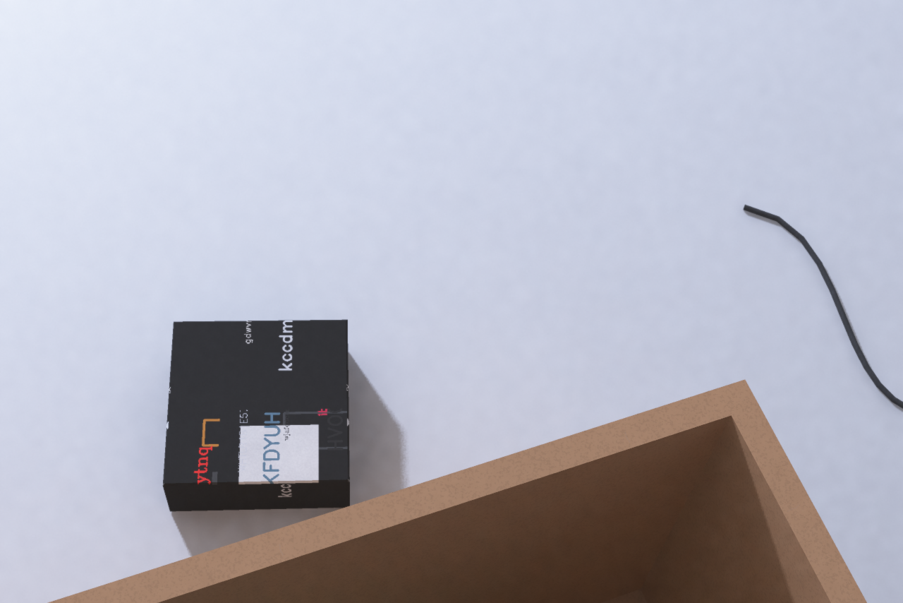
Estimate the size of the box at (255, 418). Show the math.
True size ~ 8.6 cm
Edges: (254, 320), (256, 509)
Apparent size = sqrt((256 - 254)**2 + (509 - 320)**2) = 189 px
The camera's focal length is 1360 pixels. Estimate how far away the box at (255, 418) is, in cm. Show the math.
Distance = focal length * true size / apparent size = 1360 * 8.6 / 189 = 61.9 cm
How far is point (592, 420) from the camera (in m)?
0.64
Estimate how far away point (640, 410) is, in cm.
64.6
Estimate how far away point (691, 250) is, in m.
0.70
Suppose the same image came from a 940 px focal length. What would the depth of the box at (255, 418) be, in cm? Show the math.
Distance = focal length * true size / apparent size = 940 * 8.6 / 189 = 42.8 cm
